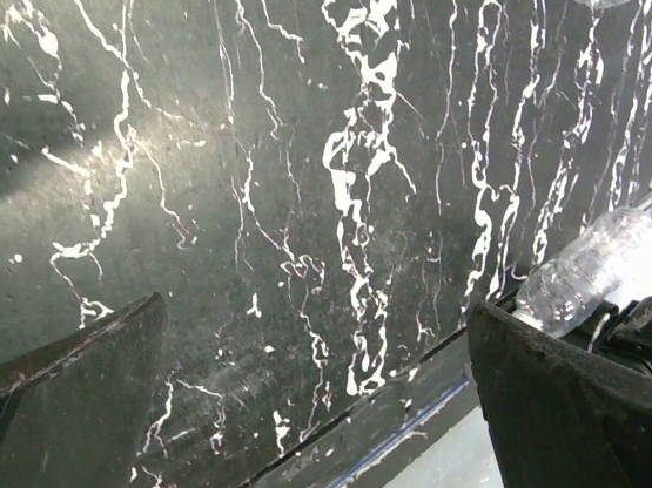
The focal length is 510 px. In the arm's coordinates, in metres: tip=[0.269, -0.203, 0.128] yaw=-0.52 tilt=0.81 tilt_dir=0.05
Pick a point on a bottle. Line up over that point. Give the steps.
Bottle: at (563, 290)
Going straight down, the gripper lands at: (154, 199)
Gap right in the image ≈ 0.379 m
Gap up in the image ≈ -0.187 m
Image right, in the arm's axes = (cos(yaw), sin(yaw)) = (cos(-0.52), sin(-0.52)) = (0.868, -0.497)
Image up, in the arm's axes = (-sin(yaw), cos(yaw)) = (0.497, 0.868)
Move = gap right × image right + gap up × image up = 0.379 × (0.868, -0.497) + (-0.187) × (0.497, 0.868) = (0.236, -0.351) m
Goal = tip + move = (0.269, -0.203) + (0.236, -0.351) = (0.505, -0.554) m
Length of the move = √(0.236² + (-0.351)²) = 0.423 m
Lined up already (within 0.02 m)? 0.423 ≥ 0.02, so no
